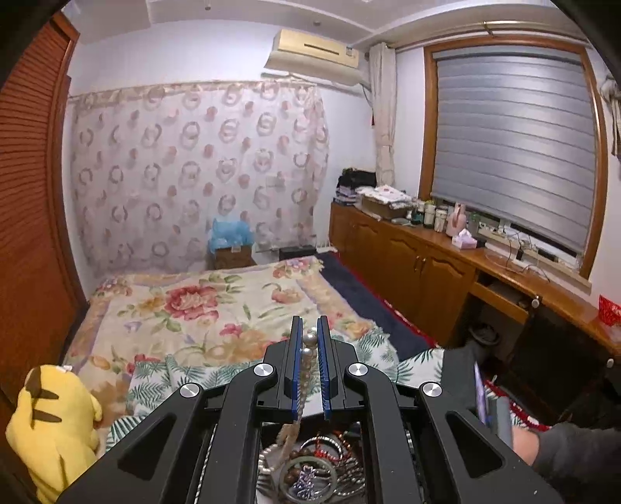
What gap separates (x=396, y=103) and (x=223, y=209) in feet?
6.04

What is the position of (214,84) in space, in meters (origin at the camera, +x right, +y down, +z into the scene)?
(-0.761, -1.422, 1.381)

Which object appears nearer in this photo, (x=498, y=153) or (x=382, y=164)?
(x=498, y=153)

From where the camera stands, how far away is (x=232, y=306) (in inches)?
40.49

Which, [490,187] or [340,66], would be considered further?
[340,66]

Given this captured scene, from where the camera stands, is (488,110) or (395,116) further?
(395,116)

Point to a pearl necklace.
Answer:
(309, 341)

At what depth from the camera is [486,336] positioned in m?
1.25

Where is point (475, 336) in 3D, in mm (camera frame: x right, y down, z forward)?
(1091, 478, 1251)

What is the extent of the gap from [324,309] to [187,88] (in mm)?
1890

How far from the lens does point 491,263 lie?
106.4 centimetres

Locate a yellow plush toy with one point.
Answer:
(50, 423)

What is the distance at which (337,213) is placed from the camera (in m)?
2.21

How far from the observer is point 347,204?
212.2 centimetres

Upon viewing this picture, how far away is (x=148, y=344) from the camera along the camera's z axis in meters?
0.72

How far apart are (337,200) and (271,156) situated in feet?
2.49

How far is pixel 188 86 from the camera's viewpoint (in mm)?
1291

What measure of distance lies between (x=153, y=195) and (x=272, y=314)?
1.40 m

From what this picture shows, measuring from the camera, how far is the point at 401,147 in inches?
73.16
